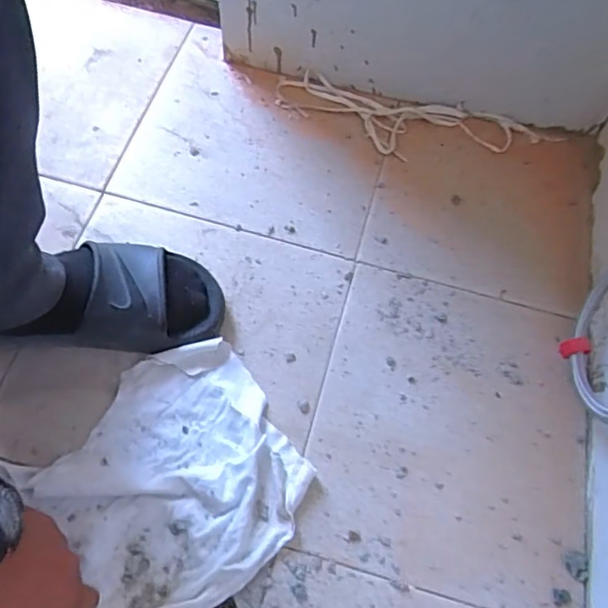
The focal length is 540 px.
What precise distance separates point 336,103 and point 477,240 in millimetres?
260

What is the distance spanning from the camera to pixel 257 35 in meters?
0.69

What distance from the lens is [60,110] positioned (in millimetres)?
687

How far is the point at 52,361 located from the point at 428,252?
41.9 cm

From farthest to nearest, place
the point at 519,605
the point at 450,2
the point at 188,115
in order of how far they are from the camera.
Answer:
the point at 188,115
the point at 450,2
the point at 519,605

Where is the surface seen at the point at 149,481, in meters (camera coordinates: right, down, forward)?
(-0.139, 0.160, 0.487)

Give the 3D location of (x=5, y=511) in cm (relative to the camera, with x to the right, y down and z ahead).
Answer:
(-20.1, 14.0, 36.4)

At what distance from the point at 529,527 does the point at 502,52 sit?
0.52 m

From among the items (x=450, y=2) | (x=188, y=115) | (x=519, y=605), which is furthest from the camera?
(x=188, y=115)

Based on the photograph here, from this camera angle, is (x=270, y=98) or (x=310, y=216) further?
(x=270, y=98)

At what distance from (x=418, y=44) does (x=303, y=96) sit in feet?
0.52

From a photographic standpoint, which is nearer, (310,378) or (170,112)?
(310,378)

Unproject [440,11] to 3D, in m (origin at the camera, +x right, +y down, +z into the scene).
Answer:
(0.155, -0.332, 0.614)

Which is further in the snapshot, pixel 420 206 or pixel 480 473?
pixel 420 206

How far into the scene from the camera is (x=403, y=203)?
2.137 feet

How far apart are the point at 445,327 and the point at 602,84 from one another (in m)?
0.35

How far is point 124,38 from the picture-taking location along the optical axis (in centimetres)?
76.1

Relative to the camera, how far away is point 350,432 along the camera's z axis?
528 mm

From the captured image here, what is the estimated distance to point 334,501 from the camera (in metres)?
0.50

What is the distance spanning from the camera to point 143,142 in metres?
0.67

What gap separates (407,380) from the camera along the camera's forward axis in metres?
0.55

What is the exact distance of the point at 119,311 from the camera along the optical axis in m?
0.50

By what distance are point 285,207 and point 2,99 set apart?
0.36m
